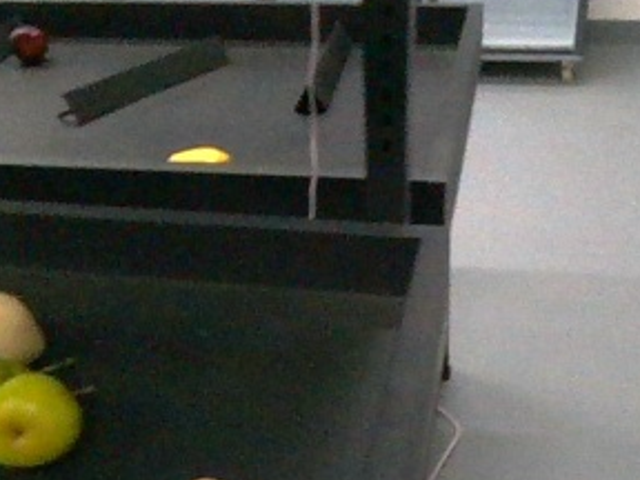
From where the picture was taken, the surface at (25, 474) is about 711 mm away.
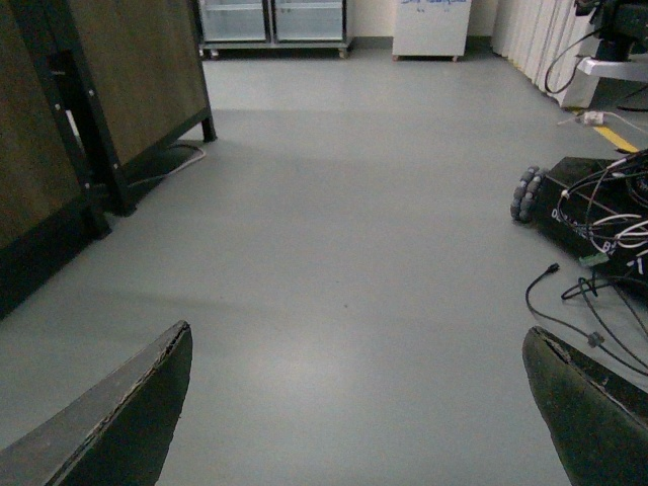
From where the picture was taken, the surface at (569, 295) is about 881 mm away.
